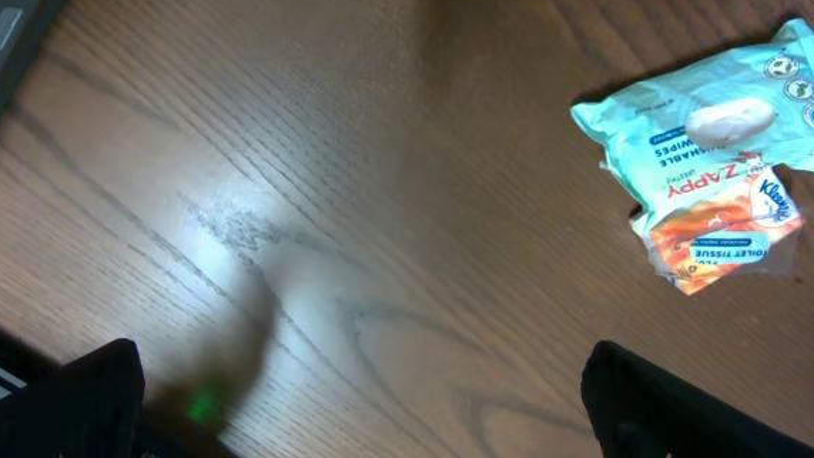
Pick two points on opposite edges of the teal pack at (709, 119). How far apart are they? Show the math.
True span ≈ 6.8 cm
Edges: (689, 66), (734, 182)
Span in the image = √((734 - 689)² + (182 - 66)²) = 124 px
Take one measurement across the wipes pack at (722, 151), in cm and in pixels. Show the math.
True span ≈ 11.9 cm
Edges: (690, 66), (764, 258)
Span in the image = √((764 - 690)² + (258 - 66)²) = 206 px
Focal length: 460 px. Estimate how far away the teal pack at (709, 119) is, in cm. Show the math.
Depth = focal length · true span / span in the image = 460 · 6.8 / 124 = 25.2 cm
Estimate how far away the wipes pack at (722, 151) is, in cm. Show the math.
Depth = focal length · true span / span in the image = 460 · 11.9 / 206 = 26.6 cm
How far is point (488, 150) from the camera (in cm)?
28.2
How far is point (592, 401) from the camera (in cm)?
9.2
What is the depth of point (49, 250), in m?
0.309
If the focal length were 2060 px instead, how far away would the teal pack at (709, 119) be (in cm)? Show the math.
Depth = focal length · true span / span in the image = 2060 · 6.8 / 124 = 113.0 cm
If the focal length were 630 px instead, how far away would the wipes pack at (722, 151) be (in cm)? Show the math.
Depth = focal length · true span / span in the image = 630 · 11.9 / 206 = 36.4 cm
